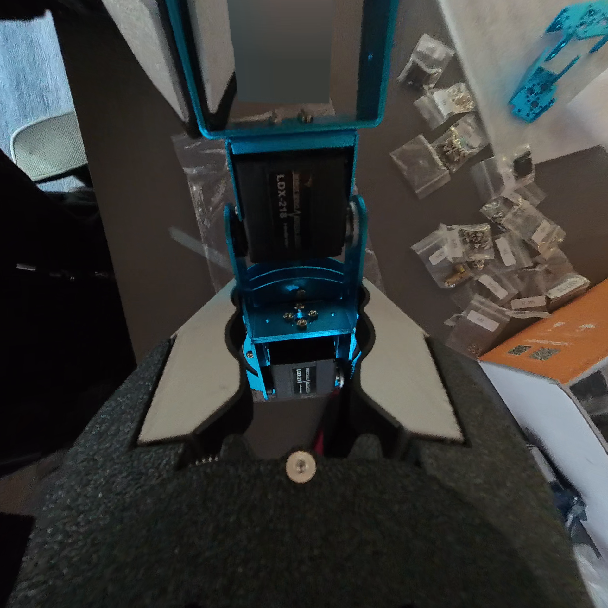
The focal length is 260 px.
For this image, is the camera closer to the spot at (540, 92) or not, when compared with the spot at (322, 142)? (yes/no) no
What is the direct line distance between the spot at (377, 387) and the spot at (322, 142)? 77 mm
how far away is the spot at (297, 426) from the camera in this shot 267 mm
Which object, the spot at (164, 347) or the spot at (603, 505), has more distance to the camera? the spot at (603, 505)
